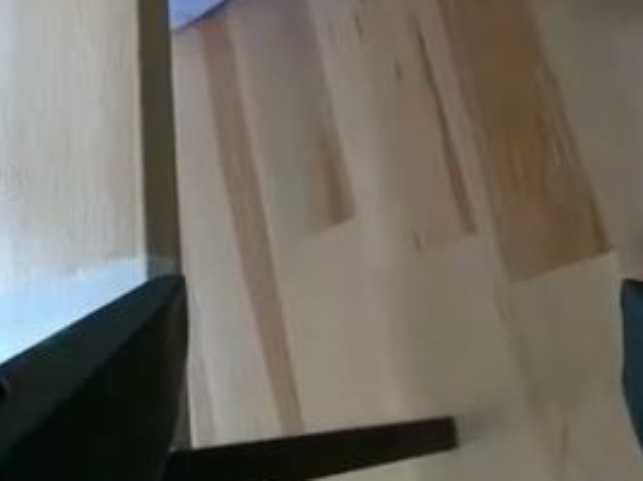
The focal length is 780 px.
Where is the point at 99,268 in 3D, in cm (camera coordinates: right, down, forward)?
(-5.0, 0.6, 17.8)

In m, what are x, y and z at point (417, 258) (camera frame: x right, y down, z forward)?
(0.037, 0.006, 0.297)

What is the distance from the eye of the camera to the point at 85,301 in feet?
0.58

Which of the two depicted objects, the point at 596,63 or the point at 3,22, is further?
the point at 596,63

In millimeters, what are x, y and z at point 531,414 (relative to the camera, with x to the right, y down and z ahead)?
(71, 59, 266)

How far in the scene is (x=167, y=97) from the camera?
0.19 metres

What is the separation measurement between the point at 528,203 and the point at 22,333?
6.78 inches

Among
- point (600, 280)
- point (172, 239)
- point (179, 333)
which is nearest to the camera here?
point (179, 333)

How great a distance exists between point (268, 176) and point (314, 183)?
2.5 centimetres

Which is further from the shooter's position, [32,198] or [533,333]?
[533,333]

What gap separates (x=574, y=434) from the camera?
257 mm

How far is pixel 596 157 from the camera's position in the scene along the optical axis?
26.5 centimetres

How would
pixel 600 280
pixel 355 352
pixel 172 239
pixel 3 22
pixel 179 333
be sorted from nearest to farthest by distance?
pixel 179 333
pixel 172 239
pixel 3 22
pixel 600 280
pixel 355 352

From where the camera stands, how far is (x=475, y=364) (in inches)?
10.99

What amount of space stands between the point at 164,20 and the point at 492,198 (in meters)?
0.14

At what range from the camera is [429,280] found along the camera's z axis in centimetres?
29.3

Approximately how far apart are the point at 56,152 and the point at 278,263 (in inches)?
5.88

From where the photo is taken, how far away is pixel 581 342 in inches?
10.23

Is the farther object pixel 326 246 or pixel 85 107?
pixel 326 246

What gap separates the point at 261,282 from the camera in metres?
0.34

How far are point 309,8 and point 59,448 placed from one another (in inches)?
11.75

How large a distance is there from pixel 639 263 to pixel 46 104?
0.19m

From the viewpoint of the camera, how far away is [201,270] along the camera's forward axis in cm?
35.5
